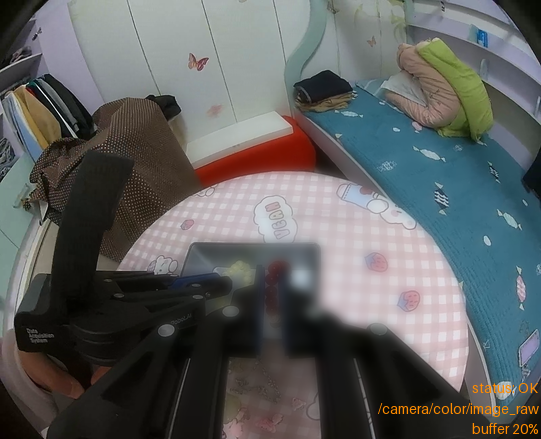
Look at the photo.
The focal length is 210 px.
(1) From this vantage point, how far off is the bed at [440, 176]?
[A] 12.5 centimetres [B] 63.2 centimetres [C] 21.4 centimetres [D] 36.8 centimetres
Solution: B
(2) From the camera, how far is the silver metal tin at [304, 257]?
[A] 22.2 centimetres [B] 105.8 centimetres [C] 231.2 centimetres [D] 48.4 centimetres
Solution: A
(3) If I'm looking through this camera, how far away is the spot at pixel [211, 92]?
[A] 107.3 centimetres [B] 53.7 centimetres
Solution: A
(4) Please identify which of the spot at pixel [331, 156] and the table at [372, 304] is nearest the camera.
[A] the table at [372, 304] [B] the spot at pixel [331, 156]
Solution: A
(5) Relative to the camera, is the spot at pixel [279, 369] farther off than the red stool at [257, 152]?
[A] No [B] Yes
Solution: A
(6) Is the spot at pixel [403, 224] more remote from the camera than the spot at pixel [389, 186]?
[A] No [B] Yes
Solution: A
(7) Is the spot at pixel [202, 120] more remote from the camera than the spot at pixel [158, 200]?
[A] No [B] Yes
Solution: B
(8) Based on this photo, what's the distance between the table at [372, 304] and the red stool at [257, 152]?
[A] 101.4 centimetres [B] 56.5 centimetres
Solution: A
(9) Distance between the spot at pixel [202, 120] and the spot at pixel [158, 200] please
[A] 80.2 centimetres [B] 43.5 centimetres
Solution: A
